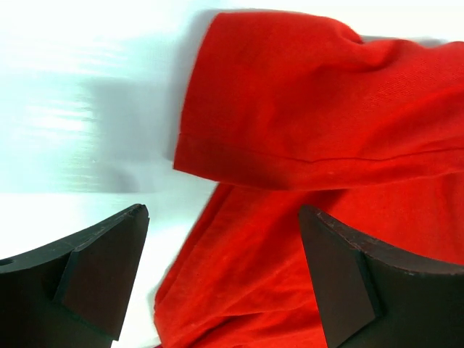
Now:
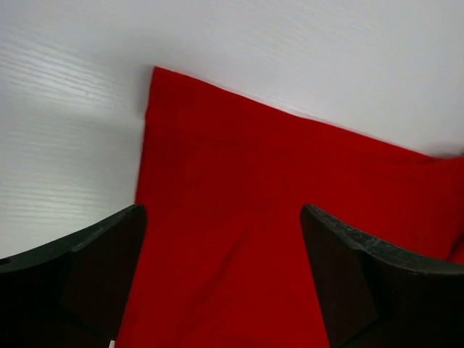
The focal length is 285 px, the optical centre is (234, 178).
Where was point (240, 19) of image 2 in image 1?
out of view
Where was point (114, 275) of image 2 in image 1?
on the gripper
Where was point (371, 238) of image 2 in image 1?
on the gripper
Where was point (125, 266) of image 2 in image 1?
on the gripper
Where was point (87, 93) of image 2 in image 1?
out of view
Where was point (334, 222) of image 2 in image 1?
on the gripper
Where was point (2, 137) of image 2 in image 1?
out of view
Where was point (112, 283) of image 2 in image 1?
on the gripper
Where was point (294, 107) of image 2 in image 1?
out of view
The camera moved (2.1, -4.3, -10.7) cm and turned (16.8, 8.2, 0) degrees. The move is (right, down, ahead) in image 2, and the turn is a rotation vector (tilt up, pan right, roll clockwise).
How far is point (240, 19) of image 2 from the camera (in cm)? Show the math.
In image 1: out of view, so can't triangulate
Estimated depth ≈ 21.6 cm
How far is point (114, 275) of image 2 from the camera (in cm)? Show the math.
In image 1: it moves with the camera, so can't triangulate
Estimated depth ≈ 11.1 cm
